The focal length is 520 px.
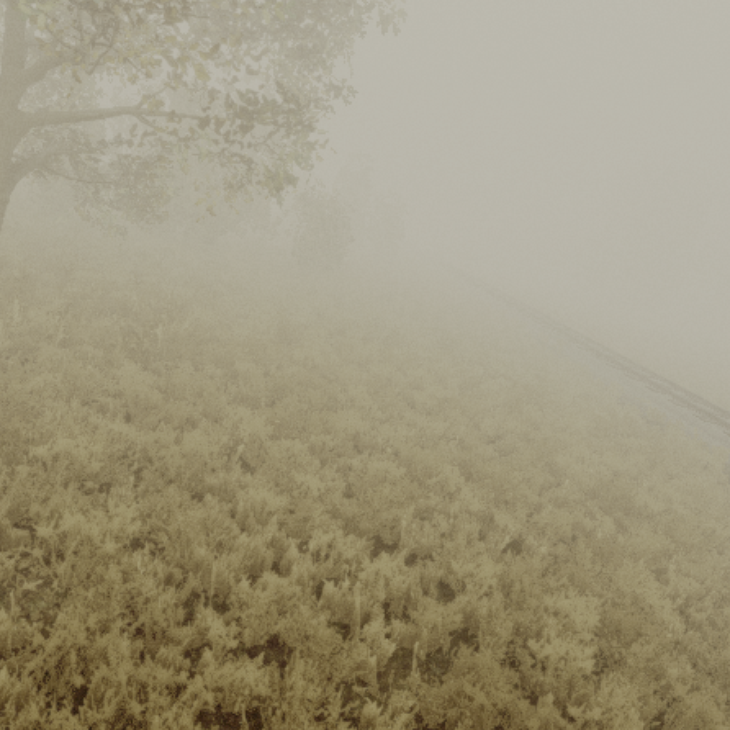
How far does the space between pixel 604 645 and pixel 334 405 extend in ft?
19.3

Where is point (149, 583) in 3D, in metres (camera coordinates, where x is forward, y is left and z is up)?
(4.82, 1.87, -1.89)

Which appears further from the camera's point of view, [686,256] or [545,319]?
[686,256]

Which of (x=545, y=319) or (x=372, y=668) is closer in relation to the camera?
(x=372, y=668)

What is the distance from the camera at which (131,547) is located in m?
5.54

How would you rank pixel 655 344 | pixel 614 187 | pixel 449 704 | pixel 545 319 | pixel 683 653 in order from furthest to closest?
1. pixel 614 187
2. pixel 655 344
3. pixel 545 319
4. pixel 683 653
5. pixel 449 704

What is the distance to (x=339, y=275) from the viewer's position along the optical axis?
24045mm

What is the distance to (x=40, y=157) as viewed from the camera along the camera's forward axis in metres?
10.4

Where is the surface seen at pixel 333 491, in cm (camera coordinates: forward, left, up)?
(680, 39, -158)

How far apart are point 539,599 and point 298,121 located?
896cm

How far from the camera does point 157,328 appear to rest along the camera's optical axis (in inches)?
397

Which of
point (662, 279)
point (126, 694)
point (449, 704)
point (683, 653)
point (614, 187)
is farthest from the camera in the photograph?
point (614, 187)

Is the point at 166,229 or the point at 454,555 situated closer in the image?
the point at 454,555

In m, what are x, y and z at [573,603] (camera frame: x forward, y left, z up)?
(6.07, -2.38, -2.68)

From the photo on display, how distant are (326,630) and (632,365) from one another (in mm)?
21327

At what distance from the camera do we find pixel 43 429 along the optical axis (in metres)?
6.03

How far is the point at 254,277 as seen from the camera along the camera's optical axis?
1876 centimetres

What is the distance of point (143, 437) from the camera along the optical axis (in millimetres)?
6547

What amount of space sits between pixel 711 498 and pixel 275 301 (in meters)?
11.9
